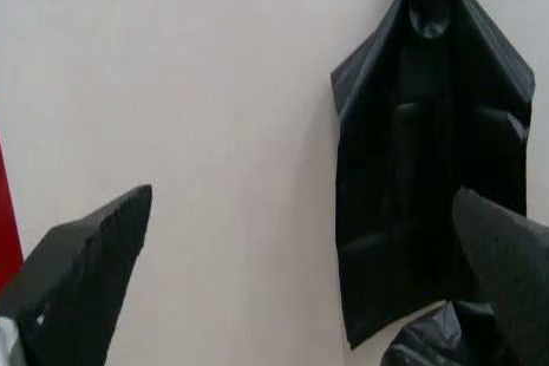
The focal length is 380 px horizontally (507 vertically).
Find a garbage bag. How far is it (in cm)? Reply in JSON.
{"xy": [435, 91], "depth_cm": 51.6}
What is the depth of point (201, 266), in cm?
57.7
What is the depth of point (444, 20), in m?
0.49
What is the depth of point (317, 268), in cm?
58.1
